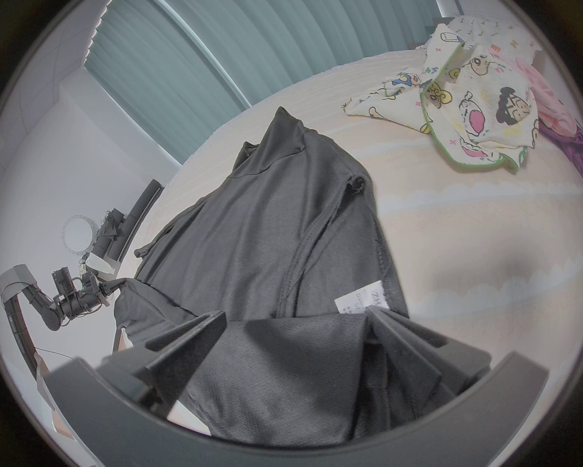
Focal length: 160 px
The range from the camera to the spot at pixel x=214, y=233 is 20.7 centimetres.
The camera depth at the spot at pixel x=238, y=105 is 123.3 centimetres.
Taking depth into account, the spot at pixel x=393, y=173 and the spot at pixel x=427, y=311 are 11.4 centimetres apart.
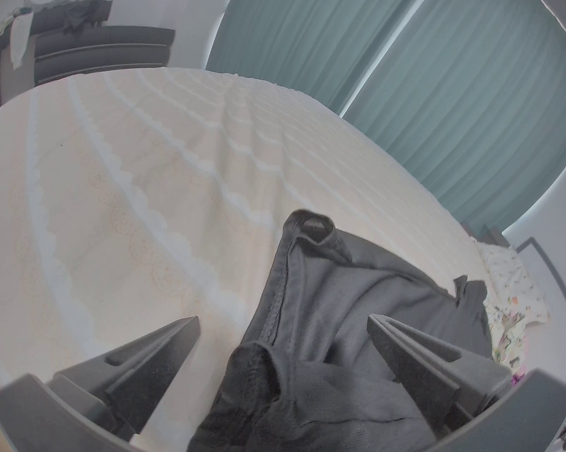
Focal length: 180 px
The range from the camera to the spot at pixel x=331, y=96 is 127.8 centimetres.
The camera depth at the spot at pixel x=396, y=151 is 127.0 centimetres.
Taking depth into account, the spot at pixel x=315, y=65 and the spot at pixel x=331, y=96 are 30.0 centimetres apart.
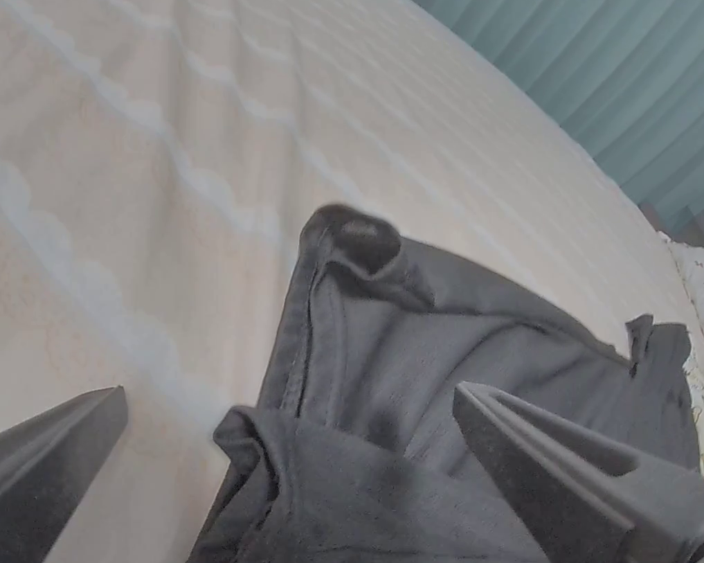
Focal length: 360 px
The range from the camera to the spot at pixel x=212, y=43 is 21.3 centimetres.
The camera depth at the spot at pixel x=275, y=144 is 19.4 centimetres.
Taking depth into account, the spot at pixel x=463, y=281 and the spot at pixel x=102, y=438 are 19.1 centimetres apart.
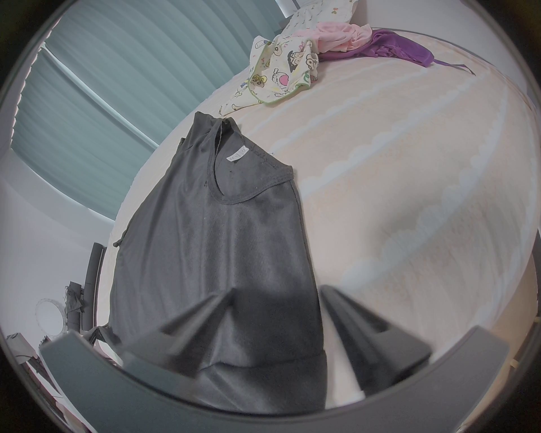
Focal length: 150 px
The range from the camera to the spot at pixel x=199, y=217 is 17.2 centimetres.
The camera depth at the spot at pixel x=204, y=99 is 110.7 centimetres.
Taking depth into account, the spot at pixel x=172, y=113 and the spot at pixel x=199, y=267 are 168.4 centimetres apart.
